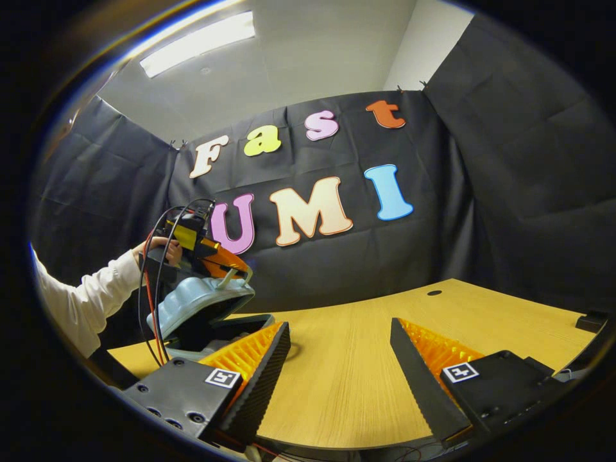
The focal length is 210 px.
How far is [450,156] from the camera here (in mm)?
816

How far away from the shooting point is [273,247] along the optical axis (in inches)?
37.08

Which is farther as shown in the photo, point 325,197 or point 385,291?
point 325,197

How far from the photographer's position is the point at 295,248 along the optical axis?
0.91 meters

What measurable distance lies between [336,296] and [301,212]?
45.9 centimetres

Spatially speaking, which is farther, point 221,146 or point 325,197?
point 221,146

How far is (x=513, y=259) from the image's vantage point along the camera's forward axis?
51.6 centimetres

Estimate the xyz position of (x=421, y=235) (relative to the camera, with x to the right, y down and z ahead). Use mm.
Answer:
(489, 22, 789)

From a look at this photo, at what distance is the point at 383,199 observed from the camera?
872 mm

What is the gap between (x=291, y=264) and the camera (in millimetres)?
900

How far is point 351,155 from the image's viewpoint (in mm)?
974

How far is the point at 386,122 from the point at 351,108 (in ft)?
0.86

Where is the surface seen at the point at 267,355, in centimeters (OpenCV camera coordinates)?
(-2.7, 8.2, 9.7)

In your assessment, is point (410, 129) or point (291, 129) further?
point (291, 129)

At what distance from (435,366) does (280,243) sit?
0.89 meters

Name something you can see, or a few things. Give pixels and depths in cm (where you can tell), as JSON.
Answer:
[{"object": "white sleeve", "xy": [88, 305]}, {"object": "strip light", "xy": [197, 42]}, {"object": "tabletop", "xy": [345, 359], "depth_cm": 31.5}]

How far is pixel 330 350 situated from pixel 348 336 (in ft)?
0.26

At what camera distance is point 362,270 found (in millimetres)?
821
